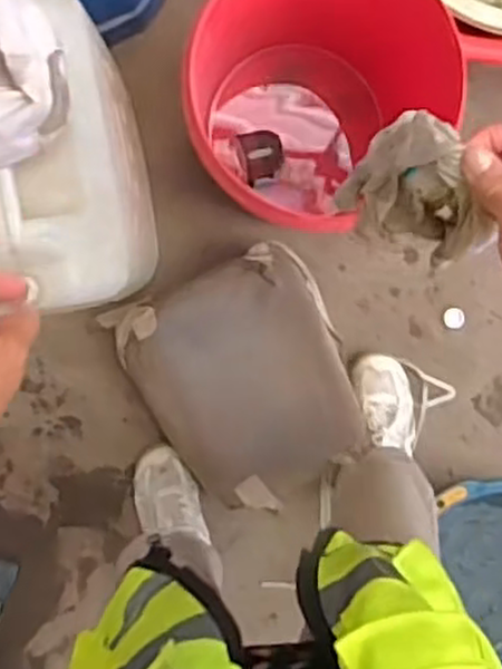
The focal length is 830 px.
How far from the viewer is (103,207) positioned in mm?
893

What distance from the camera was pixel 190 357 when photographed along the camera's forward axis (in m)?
1.174

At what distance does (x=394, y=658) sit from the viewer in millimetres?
393

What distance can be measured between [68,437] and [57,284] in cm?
53.3

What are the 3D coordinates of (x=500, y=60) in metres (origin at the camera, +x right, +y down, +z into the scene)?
(0.338, -0.372, 1.118)

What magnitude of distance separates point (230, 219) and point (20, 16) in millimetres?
549

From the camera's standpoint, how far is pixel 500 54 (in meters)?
1.115

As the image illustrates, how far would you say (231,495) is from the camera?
3.925ft

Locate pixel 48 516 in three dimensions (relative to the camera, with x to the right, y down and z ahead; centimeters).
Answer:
(-32.3, 29.2, 134.8)

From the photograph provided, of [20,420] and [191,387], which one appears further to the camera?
[20,420]

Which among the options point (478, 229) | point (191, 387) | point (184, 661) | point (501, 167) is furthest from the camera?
point (191, 387)

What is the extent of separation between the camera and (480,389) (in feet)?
4.375

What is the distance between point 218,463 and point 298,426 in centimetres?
12.5

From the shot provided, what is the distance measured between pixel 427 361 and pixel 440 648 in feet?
3.177

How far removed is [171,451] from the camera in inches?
50.41

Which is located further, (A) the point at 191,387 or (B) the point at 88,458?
(B) the point at 88,458

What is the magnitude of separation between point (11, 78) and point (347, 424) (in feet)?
2.162

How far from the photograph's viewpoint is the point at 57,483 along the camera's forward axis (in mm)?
1343

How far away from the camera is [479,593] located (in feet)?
4.285

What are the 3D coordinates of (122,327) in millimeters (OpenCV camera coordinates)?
(-187, -10, 1224)

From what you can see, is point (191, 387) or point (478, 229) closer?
point (478, 229)

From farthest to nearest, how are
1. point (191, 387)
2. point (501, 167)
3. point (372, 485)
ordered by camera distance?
point (191, 387) > point (372, 485) > point (501, 167)

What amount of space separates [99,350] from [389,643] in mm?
954
